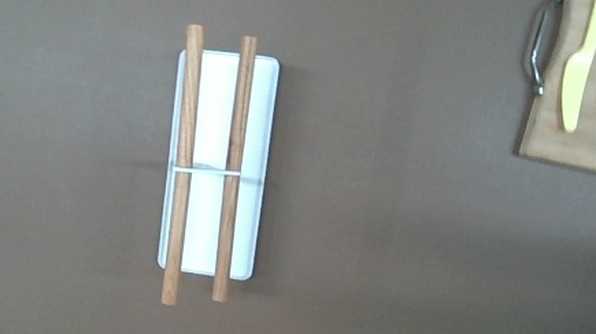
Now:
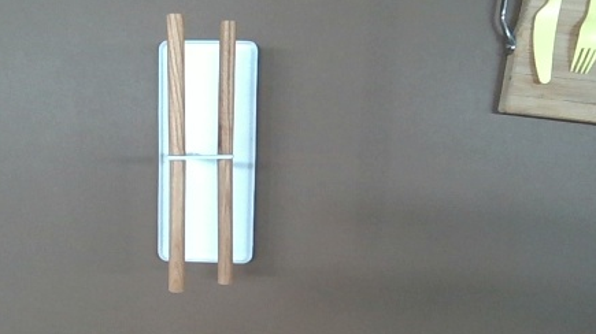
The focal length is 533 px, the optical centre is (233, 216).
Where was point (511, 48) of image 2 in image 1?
[539, 91]
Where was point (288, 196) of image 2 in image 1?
[294, 217]
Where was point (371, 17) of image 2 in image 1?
[398, 45]
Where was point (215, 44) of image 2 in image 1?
[236, 57]
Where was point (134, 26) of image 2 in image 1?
[158, 31]
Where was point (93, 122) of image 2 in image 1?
[107, 122]
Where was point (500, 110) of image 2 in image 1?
[521, 153]
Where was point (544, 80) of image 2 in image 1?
[570, 126]
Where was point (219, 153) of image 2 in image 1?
[227, 169]
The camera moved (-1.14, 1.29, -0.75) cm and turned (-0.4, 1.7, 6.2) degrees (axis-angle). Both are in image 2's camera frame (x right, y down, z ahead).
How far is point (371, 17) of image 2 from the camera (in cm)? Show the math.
Same point in image 1: (398, 45)
Lens distortion: small
Without the rotation = (398, 45) rotated by (0.4, -1.7, -6.2) degrees = (362, 26)
Parallax in x = 362 - 371 = -9 px, too small to triangulate
Estimated depth ~ 56.1 cm
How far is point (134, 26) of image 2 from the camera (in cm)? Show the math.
Same point in image 1: (158, 31)
Lens distortion: small
Without the rotation = (158, 31) rotated by (0.4, -1.7, -6.2) degrees = (122, 36)
Parallax in x = 122 - 134 = -12 px
Pixels from centre = 122 - 233 = -111 px
Depth = (focal length * move right - pixels from centre * move ahead) / parallax = (533 * (-1.14) - (-111) * (-0.75)) / (-12) = (-607.62 - 83.25) / (-12) = -690.87 / (-12) = 57.6 cm
